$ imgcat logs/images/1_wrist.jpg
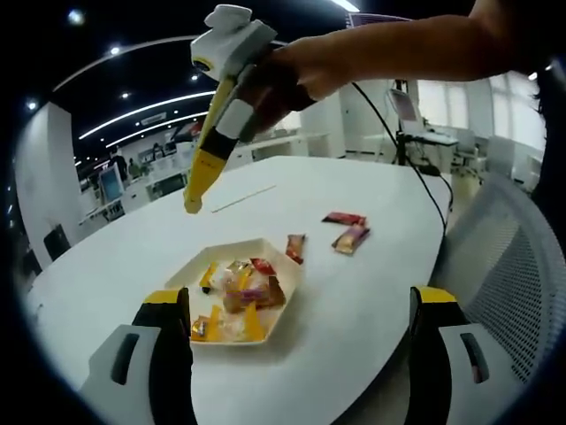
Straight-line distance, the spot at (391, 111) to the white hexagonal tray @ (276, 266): four hundred seventy-eight centimetres.
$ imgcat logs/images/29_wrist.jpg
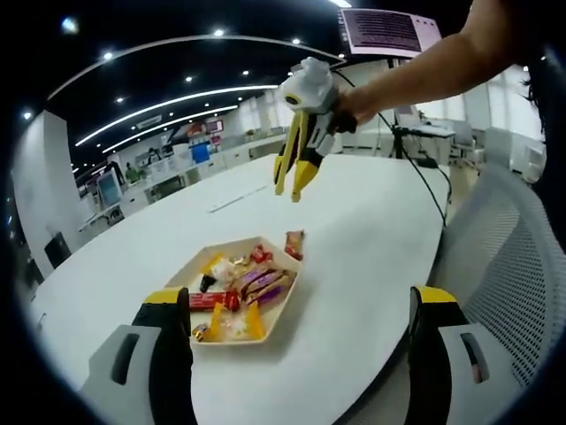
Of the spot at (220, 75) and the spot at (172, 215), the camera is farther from the spot at (220, 75).
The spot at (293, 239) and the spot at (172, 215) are fifty-five centimetres apart.
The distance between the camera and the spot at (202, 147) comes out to two hundred twenty-four centimetres.
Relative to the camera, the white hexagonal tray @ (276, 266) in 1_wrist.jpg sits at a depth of twenty-nine centimetres.
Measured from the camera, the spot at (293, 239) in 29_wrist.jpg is thirty-three centimetres away.
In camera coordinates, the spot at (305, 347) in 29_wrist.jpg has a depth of sixteen centimetres.
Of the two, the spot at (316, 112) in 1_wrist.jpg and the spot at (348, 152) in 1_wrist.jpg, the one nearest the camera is the spot at (316, 112) in 1_wrist.jpg.
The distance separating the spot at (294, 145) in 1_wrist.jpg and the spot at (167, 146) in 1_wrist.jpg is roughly four hundred seventy-three centimetres.
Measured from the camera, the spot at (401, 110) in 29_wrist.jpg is seventy-seven centimetres away.
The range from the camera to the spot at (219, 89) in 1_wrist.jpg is fifteen centimetres.
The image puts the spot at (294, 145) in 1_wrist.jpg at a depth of three hundred fourteen centimetres.
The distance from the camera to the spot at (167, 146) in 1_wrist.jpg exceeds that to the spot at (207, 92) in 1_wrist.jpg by eighty-three centimetres.
